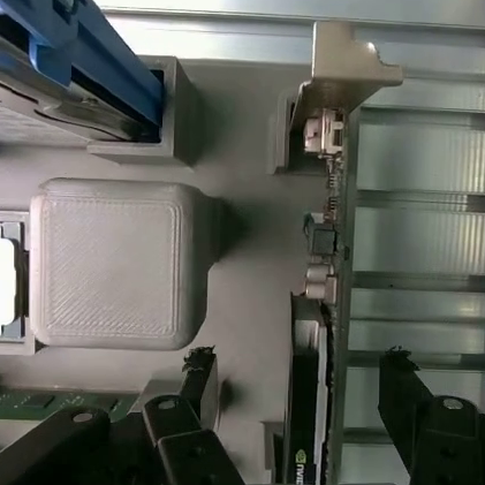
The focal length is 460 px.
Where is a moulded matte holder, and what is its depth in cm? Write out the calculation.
Pixel: (124, 252)
Opposite edges: (119, 348), (126, 181)
Size in pixels = √((126 − 119)² + (348 − 181)²) = 167 px
Real size ≈ 2.8 cm
Distance = focal length × real size / size in pixels = 460 × 2.8 / 167 = 7.7 cm
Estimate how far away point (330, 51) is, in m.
0.09
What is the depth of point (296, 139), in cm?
19.0
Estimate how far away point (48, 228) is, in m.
0.07
